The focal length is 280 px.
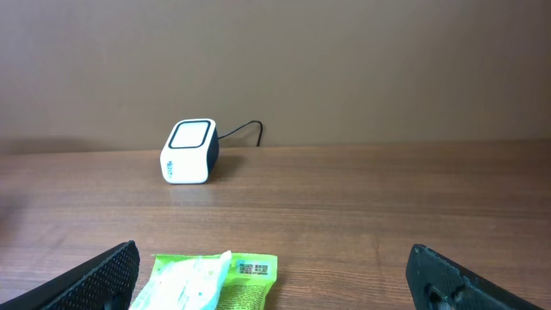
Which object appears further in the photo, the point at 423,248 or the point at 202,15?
the point at 202,15

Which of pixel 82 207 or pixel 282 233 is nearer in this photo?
pixel 282 233

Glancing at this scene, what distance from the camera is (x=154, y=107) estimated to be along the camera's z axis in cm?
64.9

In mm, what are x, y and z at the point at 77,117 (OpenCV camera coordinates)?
(-487, -91, 692)

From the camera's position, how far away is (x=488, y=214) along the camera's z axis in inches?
14.62

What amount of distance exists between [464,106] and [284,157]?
1.225 ft

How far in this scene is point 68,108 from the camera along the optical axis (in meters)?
0.68

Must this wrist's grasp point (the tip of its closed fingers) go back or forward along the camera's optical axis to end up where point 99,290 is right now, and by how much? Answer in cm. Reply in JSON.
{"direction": "back", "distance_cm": 2.0}

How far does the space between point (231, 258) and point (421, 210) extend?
0.28m

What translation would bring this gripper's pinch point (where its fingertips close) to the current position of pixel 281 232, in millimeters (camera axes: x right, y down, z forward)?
(12, 72, 285)

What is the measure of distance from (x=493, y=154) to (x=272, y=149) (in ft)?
1.40

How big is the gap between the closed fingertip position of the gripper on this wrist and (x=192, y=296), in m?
0.19

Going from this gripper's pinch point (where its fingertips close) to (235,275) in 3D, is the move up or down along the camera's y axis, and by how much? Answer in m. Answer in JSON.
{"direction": "down", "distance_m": 0.095}

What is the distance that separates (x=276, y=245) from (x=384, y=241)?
135 mm

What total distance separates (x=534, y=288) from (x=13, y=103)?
1.04 m

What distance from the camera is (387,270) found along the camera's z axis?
1.007ft

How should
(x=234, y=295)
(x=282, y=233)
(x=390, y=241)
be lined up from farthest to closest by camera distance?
(x=282, y=233)
(x=390, y=241)
(x=234, y=295)

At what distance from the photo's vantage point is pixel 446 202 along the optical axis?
1.319 feet

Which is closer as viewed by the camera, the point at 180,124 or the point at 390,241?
the point at 390,241

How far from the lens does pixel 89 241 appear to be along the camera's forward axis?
1.310 feet

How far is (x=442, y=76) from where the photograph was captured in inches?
21.00

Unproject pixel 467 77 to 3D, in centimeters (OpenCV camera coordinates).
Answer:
(37.1, -14.7, 52.8)

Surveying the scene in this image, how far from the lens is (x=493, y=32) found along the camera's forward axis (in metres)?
0.49

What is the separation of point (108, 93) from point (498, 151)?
0.84 metres

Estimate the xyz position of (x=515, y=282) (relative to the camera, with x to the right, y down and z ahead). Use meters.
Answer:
(0.245, 0.129, 0.280)

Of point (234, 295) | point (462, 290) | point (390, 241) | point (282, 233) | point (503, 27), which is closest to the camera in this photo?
point (462, 290)

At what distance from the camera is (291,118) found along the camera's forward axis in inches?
24.23
